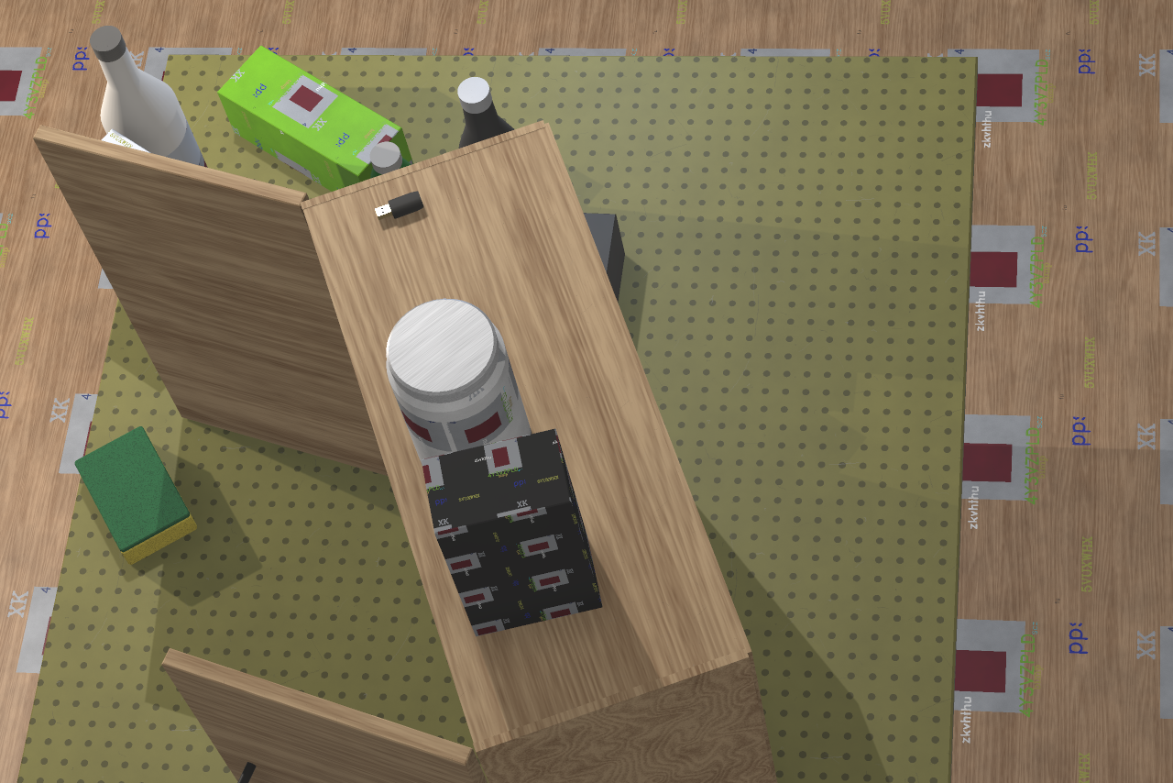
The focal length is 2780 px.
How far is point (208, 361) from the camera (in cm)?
258.6
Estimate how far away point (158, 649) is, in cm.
261.2
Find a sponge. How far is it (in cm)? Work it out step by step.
Pixel: (136, 495)
Edge pixels: (101, 514), (170, 476)
Size in the image = √((170 − 101)² + (514 − 476)²) = 79 px
True size ≈ 7.4 cm
Depth = focal length × true size ÷ size in the image = 2780 × 7.4 ÷ 79 = 260.4 cm
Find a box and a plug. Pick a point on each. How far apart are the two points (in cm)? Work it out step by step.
Box: at (305, 121), depth ≈ 279.8 cm
Plug: at (400, 206), depth ≈ 221.4 cm
Gap in the image plane ≈ 18.4 cm
Depth gap = 279.8 − 221.4 = 58.4 cm
Distance = √(gap in the image plane² + depth gap²) = √(18.4² + 58.4²) = 61.2 cm
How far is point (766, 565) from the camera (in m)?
2.572
